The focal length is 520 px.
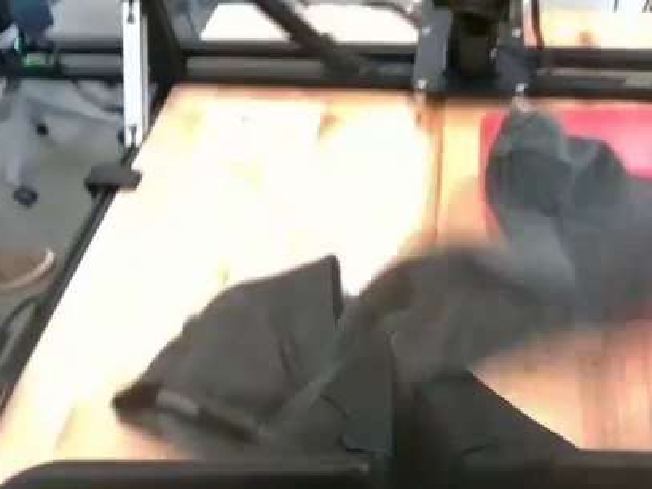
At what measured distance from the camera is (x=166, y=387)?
362 millimetres

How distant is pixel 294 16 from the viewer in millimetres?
574

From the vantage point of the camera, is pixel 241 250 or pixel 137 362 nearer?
pixel 137 362

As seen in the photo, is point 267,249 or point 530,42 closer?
point 267,249

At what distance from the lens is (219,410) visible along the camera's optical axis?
34.7 cm

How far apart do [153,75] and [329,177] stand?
0.917ft

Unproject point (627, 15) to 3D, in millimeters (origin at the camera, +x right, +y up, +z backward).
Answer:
(391, 297, -663)

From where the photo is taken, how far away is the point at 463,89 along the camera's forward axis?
0.580 meters

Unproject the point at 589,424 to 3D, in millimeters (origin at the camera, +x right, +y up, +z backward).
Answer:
(192, -132, -363)

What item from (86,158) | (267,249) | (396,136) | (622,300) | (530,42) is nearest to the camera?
(622,300)

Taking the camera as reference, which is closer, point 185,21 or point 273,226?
point 273,226

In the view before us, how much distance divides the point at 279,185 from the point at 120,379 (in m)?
0.241

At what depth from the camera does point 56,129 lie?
199.1cm

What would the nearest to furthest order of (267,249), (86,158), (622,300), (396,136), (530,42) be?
(622,300) < (267,249) < (396,136) < (530,42) < (86,158)

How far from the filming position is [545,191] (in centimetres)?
40.0

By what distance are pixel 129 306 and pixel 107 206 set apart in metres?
0.136

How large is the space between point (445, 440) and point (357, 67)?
591 millimetres

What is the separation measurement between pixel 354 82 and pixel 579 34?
0.973 feet

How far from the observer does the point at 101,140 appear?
193.3cm

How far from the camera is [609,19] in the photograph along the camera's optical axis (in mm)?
661

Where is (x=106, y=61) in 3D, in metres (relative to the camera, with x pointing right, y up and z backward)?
(-0.287, 0.238, -0.688)

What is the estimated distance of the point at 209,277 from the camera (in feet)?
1.568

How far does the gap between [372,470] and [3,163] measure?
7.316 ft
